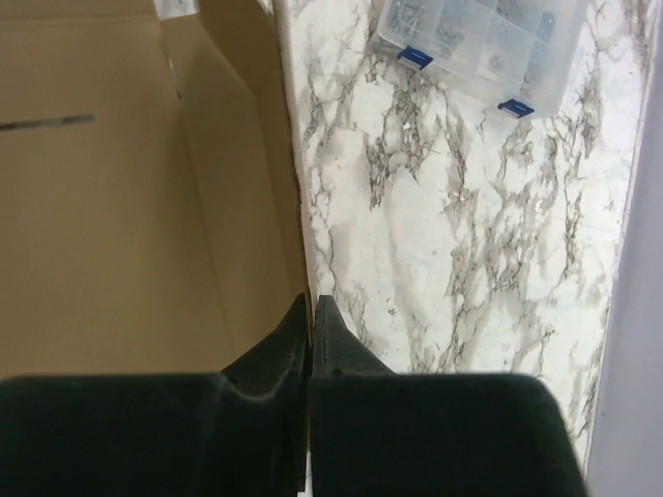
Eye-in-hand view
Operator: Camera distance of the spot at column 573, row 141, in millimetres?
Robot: 465 millimetres
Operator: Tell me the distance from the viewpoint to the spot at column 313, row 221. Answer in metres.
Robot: 0.379 metres
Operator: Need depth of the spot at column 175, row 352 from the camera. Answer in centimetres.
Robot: 34.2 centimetres
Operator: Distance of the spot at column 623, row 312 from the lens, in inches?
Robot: 19.2 inches
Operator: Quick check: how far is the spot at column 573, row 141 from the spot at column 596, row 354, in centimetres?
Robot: 25.6 centimetres
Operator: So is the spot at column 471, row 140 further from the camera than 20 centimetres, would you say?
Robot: yes
